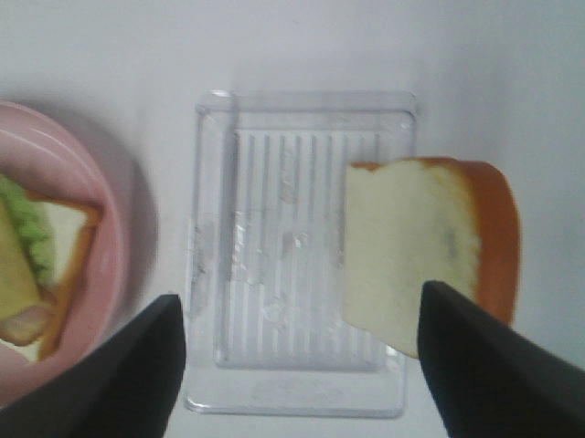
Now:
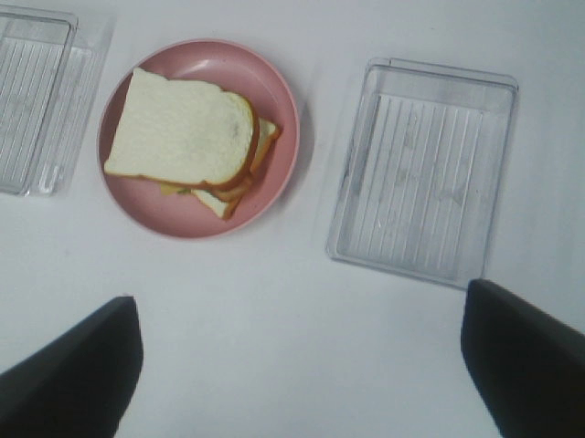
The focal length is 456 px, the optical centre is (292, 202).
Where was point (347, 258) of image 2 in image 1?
[233, 370]
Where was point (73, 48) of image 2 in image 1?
out of view
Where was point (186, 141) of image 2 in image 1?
out of view
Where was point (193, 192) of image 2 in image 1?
out of view
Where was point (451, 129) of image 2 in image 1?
[340, 165]
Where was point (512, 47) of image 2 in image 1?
[405, 31]
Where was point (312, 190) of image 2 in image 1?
[167, 284]
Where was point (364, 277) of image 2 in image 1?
[260, 391]
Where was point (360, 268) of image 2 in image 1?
[253, 380]
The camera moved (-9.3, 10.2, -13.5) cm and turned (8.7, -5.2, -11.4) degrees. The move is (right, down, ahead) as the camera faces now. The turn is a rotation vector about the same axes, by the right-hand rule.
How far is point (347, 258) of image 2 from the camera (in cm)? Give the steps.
Match in image 1: (233, 370)
Lens distortion: small
Without the rotation = (233, 370) rotated by (-8.7, 5.2, 11.4) degrees = (231, 439)
Shift in y = 439 - 258 = 181 px
Pixels from centre = 439 - 202 = 237 px
Depth = (focal length * move down - pixels from centre * move ahead) / shift = (456 * 10.2 - 237 * (-13.5)) / 181 = (4651.2 - (-3199.5)) / 181 = 7850.7 / 181 = 43.4 cm
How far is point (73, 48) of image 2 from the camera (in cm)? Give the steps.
Match in image 1: out of view, so can't triangulate
Depth by eye ≈ 51.0 cm
